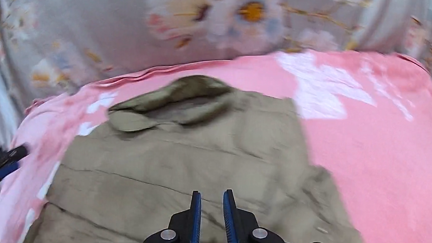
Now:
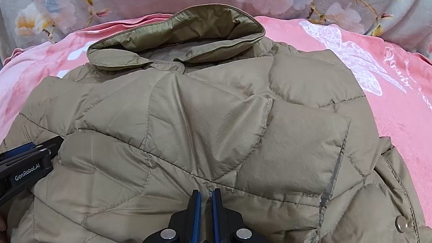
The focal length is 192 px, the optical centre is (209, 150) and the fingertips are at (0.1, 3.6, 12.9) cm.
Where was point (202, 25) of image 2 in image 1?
[190, 89]
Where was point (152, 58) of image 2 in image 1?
[157, 117]
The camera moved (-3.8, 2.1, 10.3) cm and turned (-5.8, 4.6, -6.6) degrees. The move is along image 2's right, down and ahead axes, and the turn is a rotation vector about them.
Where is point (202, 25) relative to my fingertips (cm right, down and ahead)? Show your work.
Same point in image 1: (190, 89)
Lens distortion: too large to triangulate
Estimated depth ≈ 22.6 cm
Right of the camera ≈ -1.0 cm
Down from the camera ≈ -17.3 cm
Offset = (right, down, depth) − fingertips = (-1.0, -17.3, 22.6) − (0.1, 3.6, 12.9) = (-1.1, -20.9, 9.7) cm
Between the fingers? no
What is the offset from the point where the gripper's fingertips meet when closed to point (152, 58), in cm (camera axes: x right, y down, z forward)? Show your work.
Same point in image 1: (157, 117)
Lens distortion: too large to triangulate
Estimated depth ≈ 23.7 cm
Right of the camera ≈ -8.0 cm
Down from the camera ≈ -12.8 cm
Offset = (right, down, depth) − fingertips = (-8.0, -12.8, 23.7) − (0.1, 3.6, 12.9) = (-8.1, -16.4, 10.8) cm
Between the fingers? no
